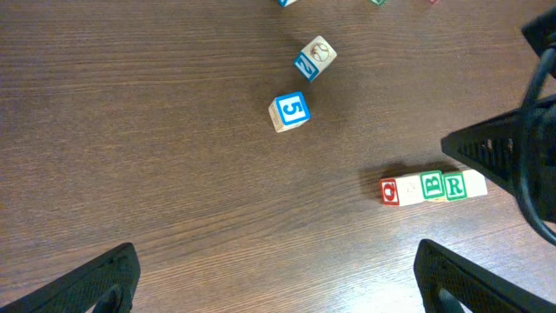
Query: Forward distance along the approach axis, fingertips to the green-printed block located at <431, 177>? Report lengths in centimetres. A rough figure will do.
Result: Approximately 20cm.
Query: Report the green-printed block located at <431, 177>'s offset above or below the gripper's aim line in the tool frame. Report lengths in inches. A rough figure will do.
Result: The gripper should go 3in down.
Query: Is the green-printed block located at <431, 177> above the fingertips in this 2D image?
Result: Yes.
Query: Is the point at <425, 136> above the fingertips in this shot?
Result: Yes.
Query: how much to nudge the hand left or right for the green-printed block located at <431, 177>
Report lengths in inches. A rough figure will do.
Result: Maybe 7in right.
